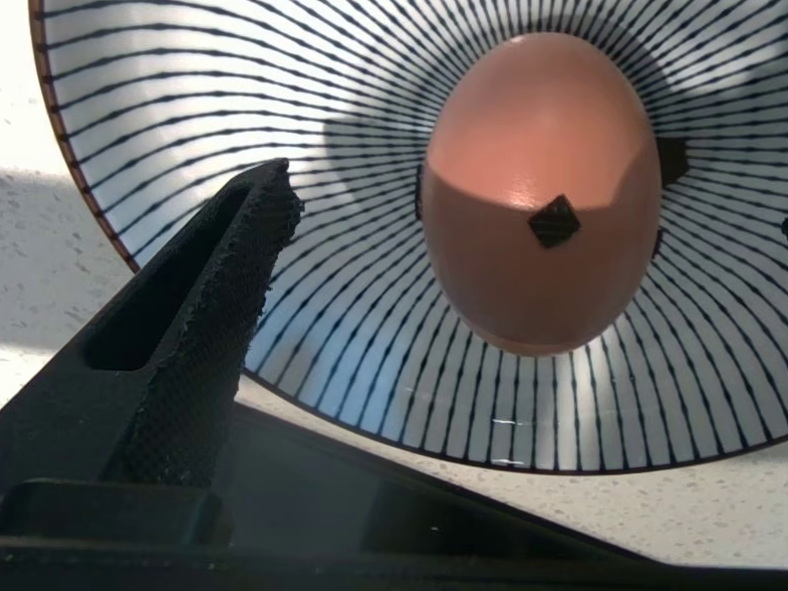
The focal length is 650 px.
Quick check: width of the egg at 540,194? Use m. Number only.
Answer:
0.042
